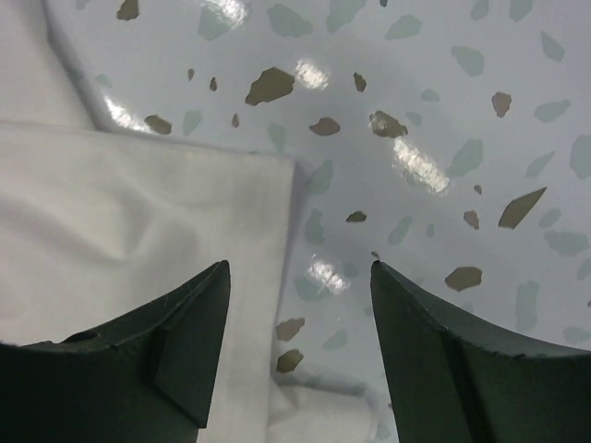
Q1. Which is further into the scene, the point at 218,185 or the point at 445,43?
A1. point at 218,185

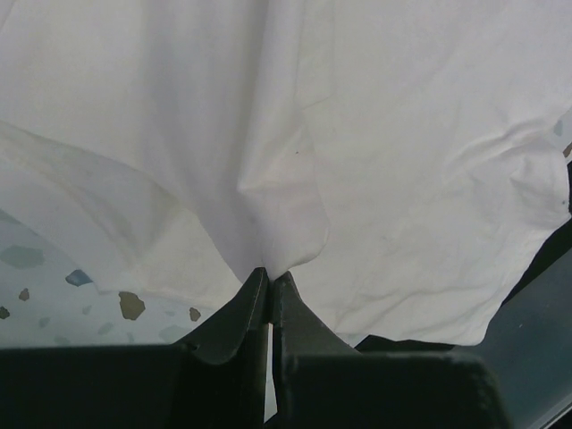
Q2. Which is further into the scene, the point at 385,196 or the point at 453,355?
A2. point at 385,196

